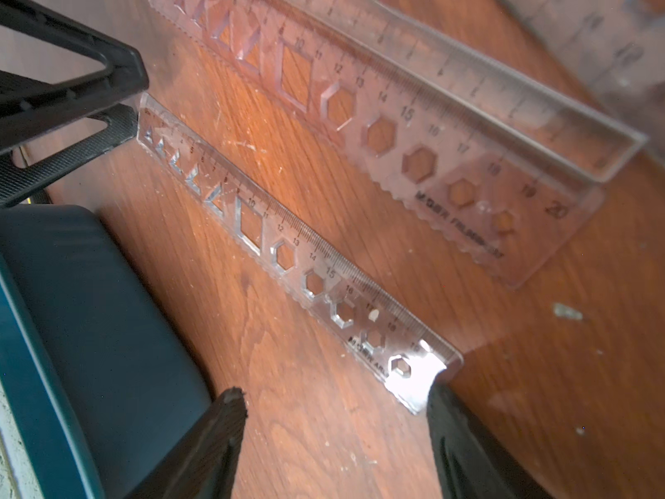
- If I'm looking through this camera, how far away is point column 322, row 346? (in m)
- ~0.120 m
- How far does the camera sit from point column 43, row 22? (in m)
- ~0.123 m
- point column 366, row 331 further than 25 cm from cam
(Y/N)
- N
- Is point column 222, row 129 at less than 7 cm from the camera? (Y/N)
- N
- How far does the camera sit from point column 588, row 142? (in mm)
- ~63 mm
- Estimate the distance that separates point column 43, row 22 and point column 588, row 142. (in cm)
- ~20.4 cm
